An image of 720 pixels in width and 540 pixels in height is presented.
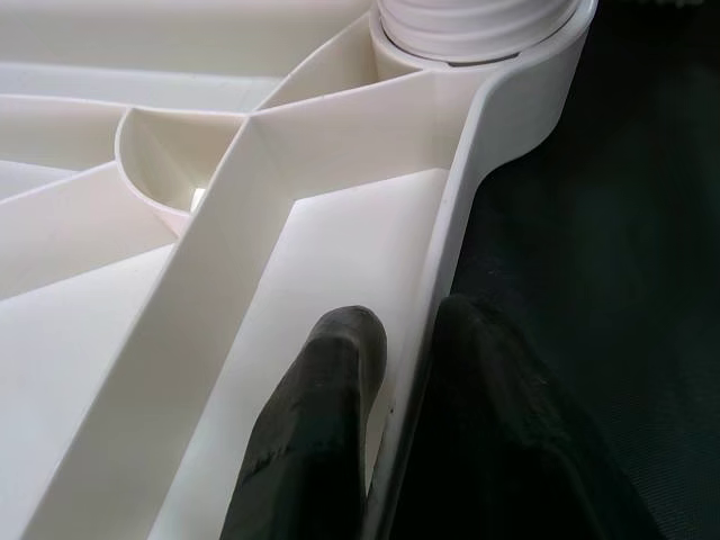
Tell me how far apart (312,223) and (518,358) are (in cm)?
10.5

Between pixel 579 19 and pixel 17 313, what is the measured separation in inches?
8.35

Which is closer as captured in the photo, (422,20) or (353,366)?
(353,366)

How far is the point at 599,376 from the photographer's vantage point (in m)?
0.112

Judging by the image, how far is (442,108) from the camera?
0.126 metres

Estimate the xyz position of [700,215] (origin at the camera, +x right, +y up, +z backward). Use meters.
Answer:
(0.094, 0.015, -0.128)

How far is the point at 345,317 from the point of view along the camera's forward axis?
0.090m

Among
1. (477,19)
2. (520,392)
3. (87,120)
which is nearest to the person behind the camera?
(520,392)

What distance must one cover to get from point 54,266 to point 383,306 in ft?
0.423

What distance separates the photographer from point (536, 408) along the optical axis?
0.201ft

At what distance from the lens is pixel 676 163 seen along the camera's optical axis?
0.138 metres

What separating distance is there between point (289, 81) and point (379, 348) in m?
0.108

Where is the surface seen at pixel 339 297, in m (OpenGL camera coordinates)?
(-0.008, -0.009, -0.141)

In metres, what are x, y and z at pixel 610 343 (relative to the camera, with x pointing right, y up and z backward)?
(0.062, -0.019, -0.115)

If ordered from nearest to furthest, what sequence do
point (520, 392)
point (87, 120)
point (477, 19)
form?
point (520, 392), point (477, 19), point (87, 120)

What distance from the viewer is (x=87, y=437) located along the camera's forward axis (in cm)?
9.6

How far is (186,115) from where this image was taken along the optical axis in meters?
0.149

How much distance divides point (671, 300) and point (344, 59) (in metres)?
0.123

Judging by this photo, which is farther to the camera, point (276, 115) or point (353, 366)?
point (276, 115)

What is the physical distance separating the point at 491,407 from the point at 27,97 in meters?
0.199

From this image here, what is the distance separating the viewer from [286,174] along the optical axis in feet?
0.523

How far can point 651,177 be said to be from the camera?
13.7 centimetres

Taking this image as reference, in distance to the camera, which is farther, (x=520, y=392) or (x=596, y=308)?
(x=596, y=308)
